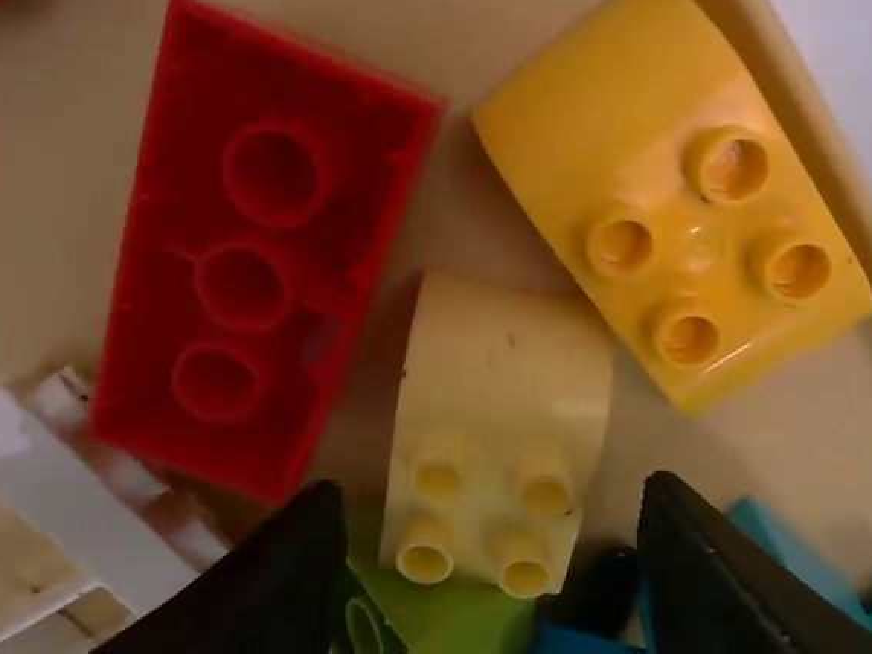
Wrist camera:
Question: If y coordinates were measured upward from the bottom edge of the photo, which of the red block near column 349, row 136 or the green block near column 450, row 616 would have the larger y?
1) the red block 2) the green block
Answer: 1) the red block

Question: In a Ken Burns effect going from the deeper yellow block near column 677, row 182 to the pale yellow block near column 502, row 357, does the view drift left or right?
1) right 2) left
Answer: 2) left

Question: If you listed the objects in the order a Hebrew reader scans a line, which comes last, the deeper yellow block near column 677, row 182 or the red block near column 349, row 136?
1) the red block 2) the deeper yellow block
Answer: 1) the red block

